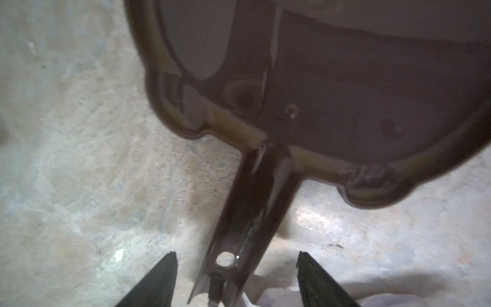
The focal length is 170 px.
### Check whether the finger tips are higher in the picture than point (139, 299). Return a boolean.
True.

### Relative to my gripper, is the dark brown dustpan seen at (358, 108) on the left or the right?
Right.

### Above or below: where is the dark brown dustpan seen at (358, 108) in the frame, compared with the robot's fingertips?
Above.

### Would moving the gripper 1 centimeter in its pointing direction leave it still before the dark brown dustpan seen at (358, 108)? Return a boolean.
True

